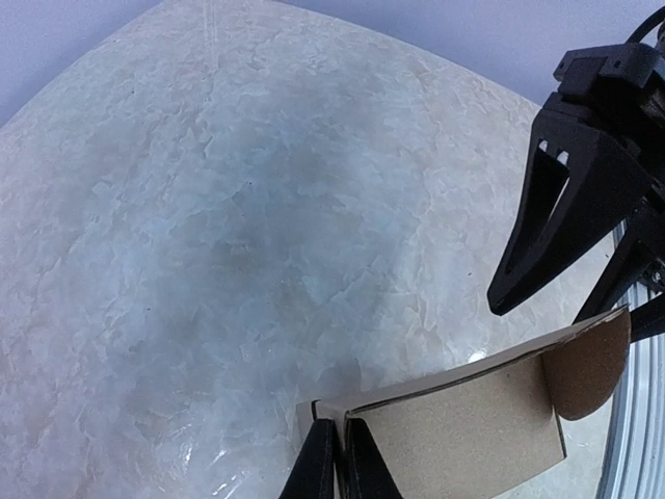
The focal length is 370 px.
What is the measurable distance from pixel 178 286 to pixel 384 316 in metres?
0.15

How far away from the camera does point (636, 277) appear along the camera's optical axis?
0.420 feet

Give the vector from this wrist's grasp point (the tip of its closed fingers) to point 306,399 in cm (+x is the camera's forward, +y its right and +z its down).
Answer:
(13.0, -1.9, 4.6)

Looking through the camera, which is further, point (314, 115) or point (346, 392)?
point (314, 115)

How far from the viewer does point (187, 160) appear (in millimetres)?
297

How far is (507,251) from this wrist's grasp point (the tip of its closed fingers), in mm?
90

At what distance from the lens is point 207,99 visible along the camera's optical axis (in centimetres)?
33.7

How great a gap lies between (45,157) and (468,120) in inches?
18.05

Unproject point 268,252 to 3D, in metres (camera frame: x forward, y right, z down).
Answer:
(0.269, -0.048, 0.001)

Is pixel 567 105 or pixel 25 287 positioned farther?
pixel 25 287

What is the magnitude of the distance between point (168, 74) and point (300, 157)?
0.640 ft

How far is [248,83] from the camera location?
1.173 feet

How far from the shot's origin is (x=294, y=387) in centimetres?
22.7

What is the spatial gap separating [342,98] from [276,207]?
160 millimetres

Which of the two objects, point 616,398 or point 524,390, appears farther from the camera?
point 616,398

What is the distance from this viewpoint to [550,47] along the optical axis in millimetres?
415

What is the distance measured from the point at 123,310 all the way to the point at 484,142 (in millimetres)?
386

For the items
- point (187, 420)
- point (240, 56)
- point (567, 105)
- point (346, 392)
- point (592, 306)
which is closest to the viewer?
point (567, 105)

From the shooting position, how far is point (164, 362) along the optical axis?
0.22m

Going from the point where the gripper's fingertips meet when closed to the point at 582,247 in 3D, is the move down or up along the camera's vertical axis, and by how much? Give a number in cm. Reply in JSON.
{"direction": "up", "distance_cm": 5.1}

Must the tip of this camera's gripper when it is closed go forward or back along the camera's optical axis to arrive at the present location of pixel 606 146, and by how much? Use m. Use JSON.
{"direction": "back", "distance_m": 0.019}

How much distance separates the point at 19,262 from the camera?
0.23 metres

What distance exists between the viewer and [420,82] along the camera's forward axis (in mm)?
410

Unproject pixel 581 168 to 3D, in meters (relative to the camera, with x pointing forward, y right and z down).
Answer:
(0.085, 0.069, -0.023)

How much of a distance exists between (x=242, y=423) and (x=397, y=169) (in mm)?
248

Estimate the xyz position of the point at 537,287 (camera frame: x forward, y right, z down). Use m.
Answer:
(0.110, 0.069, 0.012)

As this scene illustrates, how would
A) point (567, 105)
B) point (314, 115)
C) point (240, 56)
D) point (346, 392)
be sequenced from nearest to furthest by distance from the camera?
point (567, 105)
point (346, 392)
point (314, 115)
point (240, 56)
